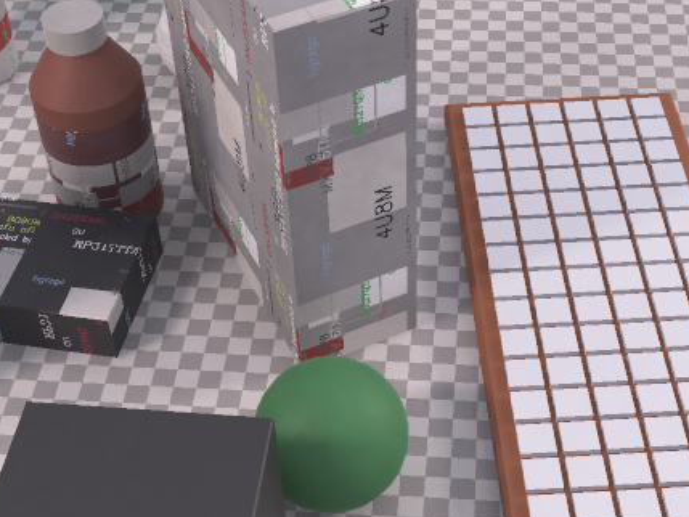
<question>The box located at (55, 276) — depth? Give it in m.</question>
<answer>0.658 m</answer>
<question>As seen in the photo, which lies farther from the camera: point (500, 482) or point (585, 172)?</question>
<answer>Point (585, 172)</answer>
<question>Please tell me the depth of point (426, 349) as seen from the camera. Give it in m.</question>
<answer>0.652 m</answer>
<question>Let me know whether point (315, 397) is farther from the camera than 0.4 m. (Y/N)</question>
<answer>Y</answer>
